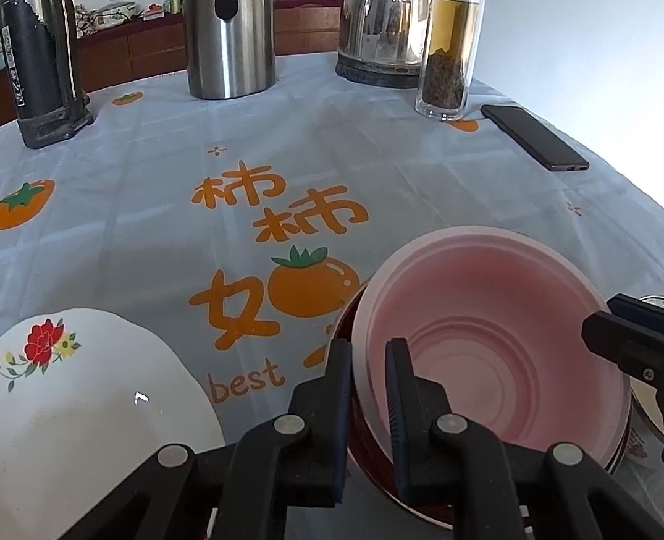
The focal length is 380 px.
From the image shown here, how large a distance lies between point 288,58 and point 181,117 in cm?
29.4

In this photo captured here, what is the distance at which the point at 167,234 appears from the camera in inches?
10.63

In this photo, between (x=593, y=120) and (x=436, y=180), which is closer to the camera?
(x=436, y=180)

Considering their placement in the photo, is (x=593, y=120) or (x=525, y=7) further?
(x=525, y=7)

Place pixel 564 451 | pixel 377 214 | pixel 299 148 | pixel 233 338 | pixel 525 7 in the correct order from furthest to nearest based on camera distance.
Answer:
1. pixel 525 7
2. pixel 299 148
3. pixel 377 214
4. pixel 233 338
5. pixel 564 451

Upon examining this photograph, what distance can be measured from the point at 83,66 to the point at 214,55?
184.5cm

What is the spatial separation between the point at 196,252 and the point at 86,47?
2.092 metres

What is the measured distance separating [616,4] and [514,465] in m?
1.797

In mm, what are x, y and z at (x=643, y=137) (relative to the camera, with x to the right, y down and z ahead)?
(1237, -522, 1072)

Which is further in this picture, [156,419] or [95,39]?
[95,39]

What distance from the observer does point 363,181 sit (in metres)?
0.320

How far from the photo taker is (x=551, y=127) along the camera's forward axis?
44.1 centimetres

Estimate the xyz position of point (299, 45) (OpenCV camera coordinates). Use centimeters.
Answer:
(-21.0, -126.6, 188.6)

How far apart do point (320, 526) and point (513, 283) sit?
0.140 metres

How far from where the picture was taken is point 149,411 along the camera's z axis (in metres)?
0.153

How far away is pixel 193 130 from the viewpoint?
39.8cm

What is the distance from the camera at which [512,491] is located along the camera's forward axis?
5.5 cm

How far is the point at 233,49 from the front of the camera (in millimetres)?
426

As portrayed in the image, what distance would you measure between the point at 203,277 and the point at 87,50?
2117 mm

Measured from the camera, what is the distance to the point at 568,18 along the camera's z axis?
3.946 ft

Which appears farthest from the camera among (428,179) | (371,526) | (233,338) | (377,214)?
(428,179)

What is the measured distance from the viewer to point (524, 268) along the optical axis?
0.156m

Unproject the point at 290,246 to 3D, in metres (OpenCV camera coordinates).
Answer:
(-0.028, -0.016, 0.260)
